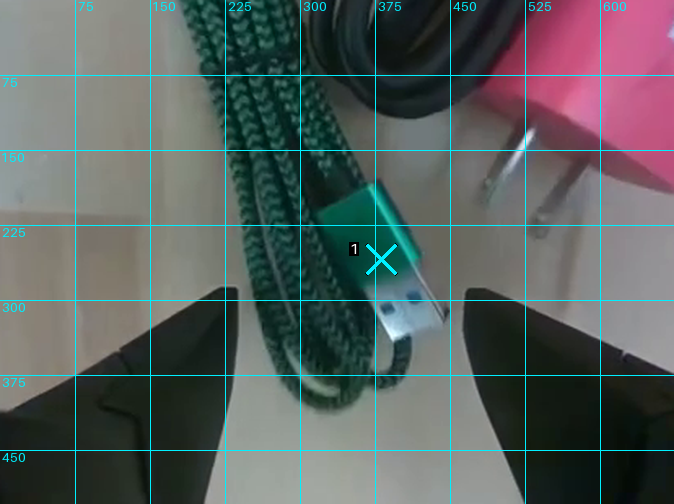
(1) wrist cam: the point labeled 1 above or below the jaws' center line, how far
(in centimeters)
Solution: up by 1.4 cm
